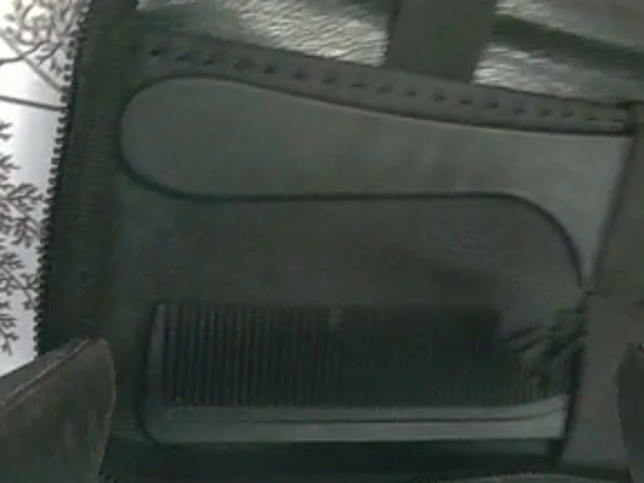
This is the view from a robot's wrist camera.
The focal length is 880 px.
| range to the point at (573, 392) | 18.2 cm |
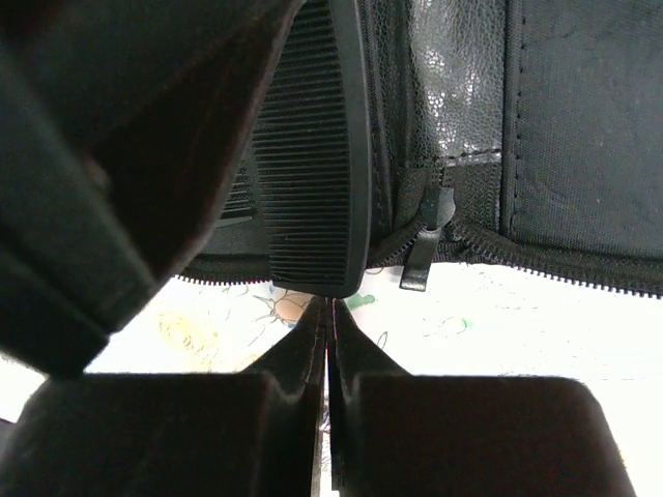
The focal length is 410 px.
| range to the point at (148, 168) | 4.1 cm |
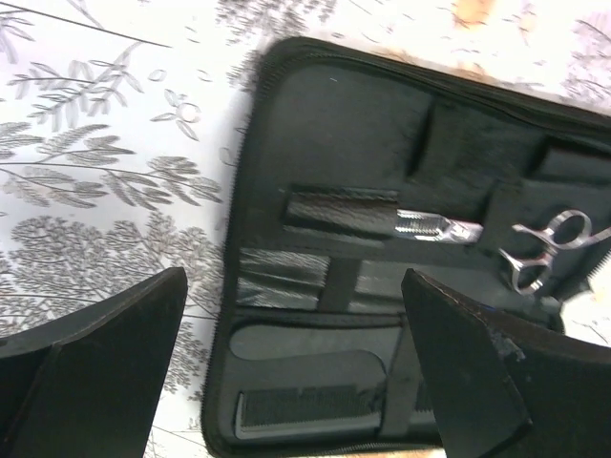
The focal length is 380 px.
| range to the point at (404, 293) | 15.0 cm |
